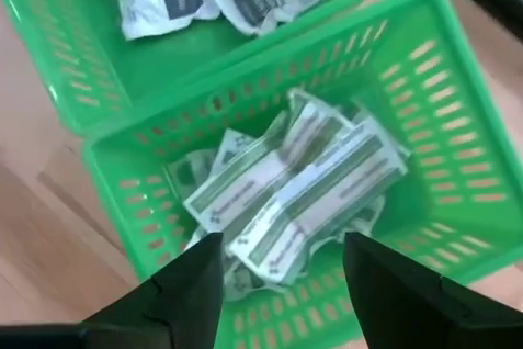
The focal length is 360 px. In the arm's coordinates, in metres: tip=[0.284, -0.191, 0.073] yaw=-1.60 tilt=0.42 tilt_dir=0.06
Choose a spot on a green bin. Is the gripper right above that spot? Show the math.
Green bin: pixel (468, 195)
Where the gripper would land: (280, 231)
Offset right in the picture ≈ 0.090 m
Offset up in the picture ≈ 0.018 m
Picture right, in the arm's axes = (cos(yaw), sin(yaw)) = (cos(-1.60), sin(-1.60)) = (-0.029, -1.000)
Picture up, in the arm's axes = (-sin(yaw), cos(yaw)) = (1.000, -0.029)
Move = offset right × picture right + offset up × picture up = 0.090 × (-0.029, -1.000) + 0.018 × (1.000, -0.029) = (0.015, -0.091) m
Target = tip + move = (0.284, -0.191) + (0.015, -0.091) = (0.299, -0.282) m
Distance to move = √(0.015² + (-0.091)²) = 0.092 m
Lined up (within 0.02 m)? 0.092 ≥ 0.02, so no
